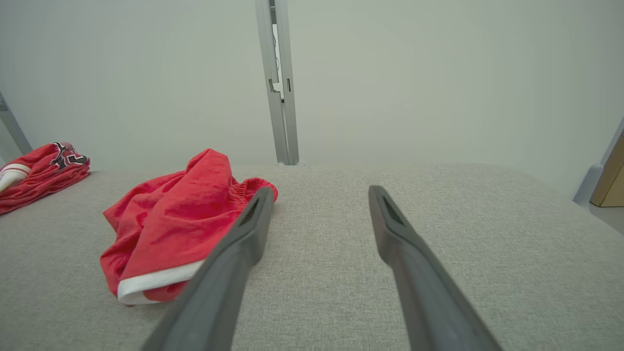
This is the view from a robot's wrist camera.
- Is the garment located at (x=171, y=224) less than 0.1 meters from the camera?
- no
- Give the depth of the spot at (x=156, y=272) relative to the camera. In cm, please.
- approx. 19.2 centimeters
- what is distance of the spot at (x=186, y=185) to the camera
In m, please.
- approx. 0.227 meters
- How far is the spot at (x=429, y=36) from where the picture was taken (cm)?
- approx. 61.2 centimeters
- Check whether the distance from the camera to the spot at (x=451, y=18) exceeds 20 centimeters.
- yes
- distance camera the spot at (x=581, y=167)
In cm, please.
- approx. 72.8 centimeters
